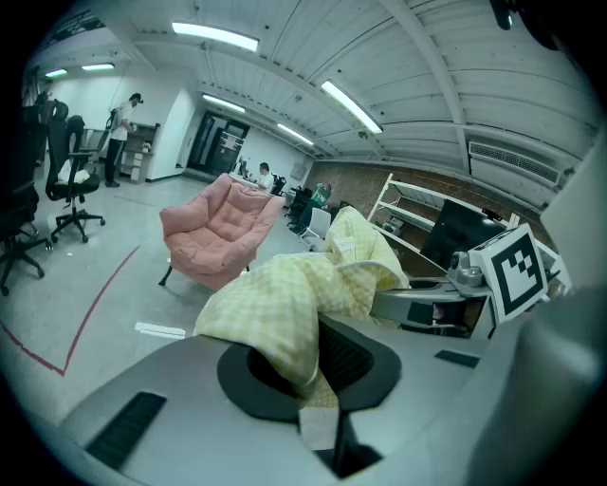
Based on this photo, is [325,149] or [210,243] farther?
[325,149]

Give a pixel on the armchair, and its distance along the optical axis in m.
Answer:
(219, 232), 1.024 m

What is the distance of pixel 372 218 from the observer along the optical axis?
3.00 m

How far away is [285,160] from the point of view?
509.3 centimetres

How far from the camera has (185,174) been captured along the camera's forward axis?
12.340ft

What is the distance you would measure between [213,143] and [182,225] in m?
5.28

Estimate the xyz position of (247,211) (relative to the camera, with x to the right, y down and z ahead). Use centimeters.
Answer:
(-48.6, -25.8, 113.6)

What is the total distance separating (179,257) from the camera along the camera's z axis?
2.227ft

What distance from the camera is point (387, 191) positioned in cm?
281.5

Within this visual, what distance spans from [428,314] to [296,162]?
19.744ft

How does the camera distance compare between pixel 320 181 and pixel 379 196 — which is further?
pixel 320 181

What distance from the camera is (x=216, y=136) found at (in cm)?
390.3

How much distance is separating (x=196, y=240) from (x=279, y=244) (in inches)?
70.31

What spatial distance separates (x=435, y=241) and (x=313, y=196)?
2663 mm

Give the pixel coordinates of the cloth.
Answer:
(285, 313)

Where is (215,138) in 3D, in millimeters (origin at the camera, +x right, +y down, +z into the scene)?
(-3159, -3679, 3920)

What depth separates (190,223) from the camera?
812 millimetres

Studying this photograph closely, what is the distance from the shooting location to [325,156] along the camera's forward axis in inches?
193.77

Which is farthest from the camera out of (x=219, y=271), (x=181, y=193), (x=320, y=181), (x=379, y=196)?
(x=320, y=181)
